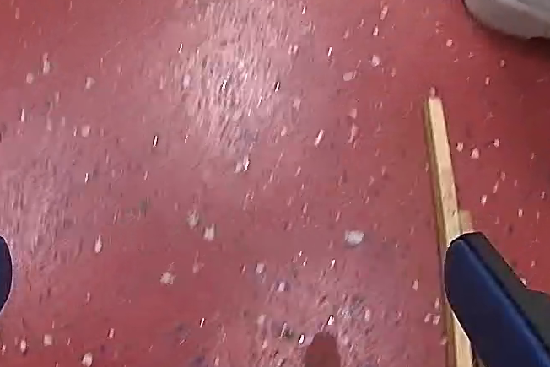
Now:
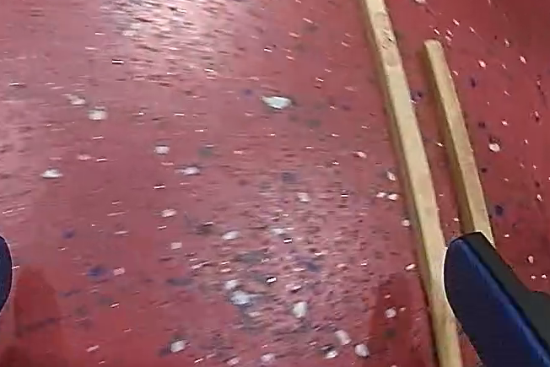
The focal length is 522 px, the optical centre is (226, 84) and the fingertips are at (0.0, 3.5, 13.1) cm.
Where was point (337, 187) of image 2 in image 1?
[394, 310]
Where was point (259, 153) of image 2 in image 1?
[335, 276]
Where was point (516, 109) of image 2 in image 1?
[544, 252]
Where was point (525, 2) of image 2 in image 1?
out of view
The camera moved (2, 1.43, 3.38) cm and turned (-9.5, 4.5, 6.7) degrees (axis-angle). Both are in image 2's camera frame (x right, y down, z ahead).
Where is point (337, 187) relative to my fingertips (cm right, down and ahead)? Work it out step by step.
Same point in image 1: (394, 310)
Lens distortion: too large to triangulate
Depth by eye: about 13.6 cm
Right of the camera: about 3.0 cm
Down from the camera: about 2.8 cm
From the fingertips = (right, down, depth) - fingertips = (3.0, 2.8, 13.6) - (0.0, 3.5, 13.1) = (3.0, -0.7, 0.5) cm
If I closed now, would that point be between the fingertips? maybe
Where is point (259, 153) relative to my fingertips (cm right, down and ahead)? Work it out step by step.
Same point in image 1: (335, 276)
Lens distortion: too large to triangulate
Depth by eye: about 13.8 cm
Right of the camera = (x - centre x) * depth / focal length = (259 - 226) * 13.8 / 522 = 0.9 cm
Down from the camera = (y - centre y) * depth / focal length = (153 - 84) * 13.8 / 522 = 1.8 cm
From the fingertips = (right, down, depth) - fingertips = (0.9, 1.8, 13.8) - (0.0, 3.5, 13.1) = (0.9, -1.7, 0.7) cm
If I closed now, would that point be between the fingertips? maybe
